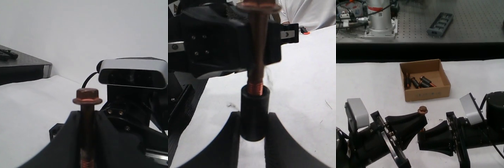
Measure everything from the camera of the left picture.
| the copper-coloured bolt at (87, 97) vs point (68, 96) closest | copper-coloured bolt at (87, 97) |
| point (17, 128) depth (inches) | 15.2 |
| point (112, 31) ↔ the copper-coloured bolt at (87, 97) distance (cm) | 68.1 |
